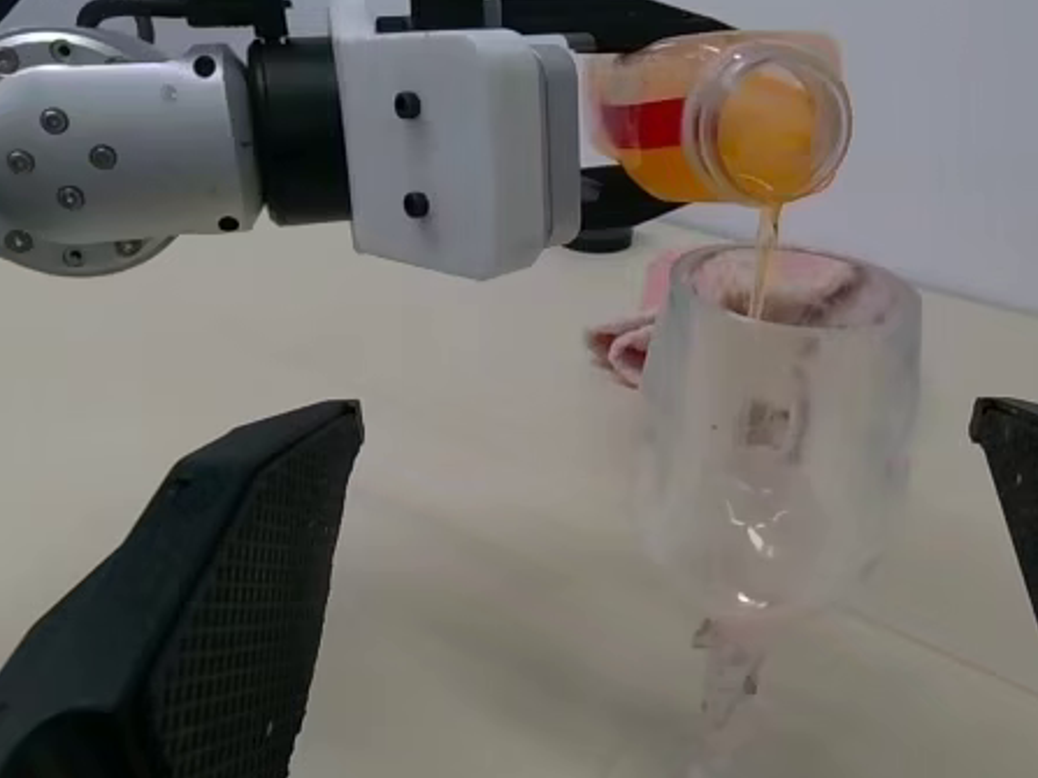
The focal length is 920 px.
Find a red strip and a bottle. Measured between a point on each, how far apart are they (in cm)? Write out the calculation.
Red strip: at (642, 121), depth ≈ 21.8 cm
Bottle: at (723, 114), depth ≈ 20.2 cm
Difference across the image ≈ 1.7 cm
Depth difference = 21.8 - 20.2 = 1.6 cm
Total distance = sqrt(difference across the image^2 + depth difference^2) = sqrt(1.7^2 + 1.6^2) = 2.3 cm
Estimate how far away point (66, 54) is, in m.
0.208
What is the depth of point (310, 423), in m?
0.091
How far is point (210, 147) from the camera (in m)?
0.208
